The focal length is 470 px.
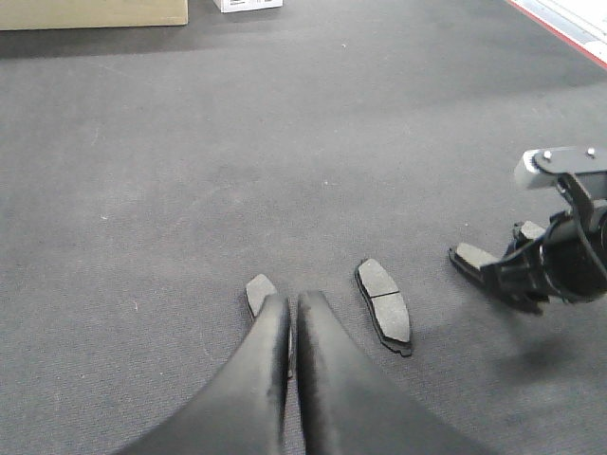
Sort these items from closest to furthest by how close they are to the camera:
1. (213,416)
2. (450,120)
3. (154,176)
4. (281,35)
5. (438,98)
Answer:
(213,416)
(154,176)
(450,120)
(438,98)
(281,35)

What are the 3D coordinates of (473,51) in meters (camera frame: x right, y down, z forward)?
(0.349, -0.305, 0.916)

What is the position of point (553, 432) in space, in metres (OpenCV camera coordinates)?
(0.216, 0.187, 0.394)

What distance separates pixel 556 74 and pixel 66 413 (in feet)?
2.986

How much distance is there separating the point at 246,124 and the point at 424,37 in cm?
47.4

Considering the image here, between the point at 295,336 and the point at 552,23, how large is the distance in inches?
45.48

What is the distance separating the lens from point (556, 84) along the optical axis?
83.0 cm

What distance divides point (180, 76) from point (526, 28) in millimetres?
734

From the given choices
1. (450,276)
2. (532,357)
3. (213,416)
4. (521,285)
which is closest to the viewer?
(213,416)

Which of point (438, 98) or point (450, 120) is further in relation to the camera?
point (438, 98)

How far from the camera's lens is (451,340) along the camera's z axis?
1.483ft

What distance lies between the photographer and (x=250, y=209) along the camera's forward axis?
573 mm

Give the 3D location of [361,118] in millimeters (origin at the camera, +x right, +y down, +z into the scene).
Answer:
(107, -140, 731)

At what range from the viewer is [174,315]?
0.462 m

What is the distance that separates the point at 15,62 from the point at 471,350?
85.6cm

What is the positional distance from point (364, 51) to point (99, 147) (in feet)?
1.716

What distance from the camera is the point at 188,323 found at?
45.5 centimetres

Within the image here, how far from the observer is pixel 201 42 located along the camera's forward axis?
0.910m

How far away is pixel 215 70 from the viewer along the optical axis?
83.0 centimetres

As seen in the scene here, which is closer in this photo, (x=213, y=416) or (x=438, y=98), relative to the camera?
(x=213, y=416)

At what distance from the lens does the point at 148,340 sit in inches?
17.34

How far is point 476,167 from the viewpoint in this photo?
25.55 inches

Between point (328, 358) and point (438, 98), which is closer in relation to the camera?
point (328, 358)
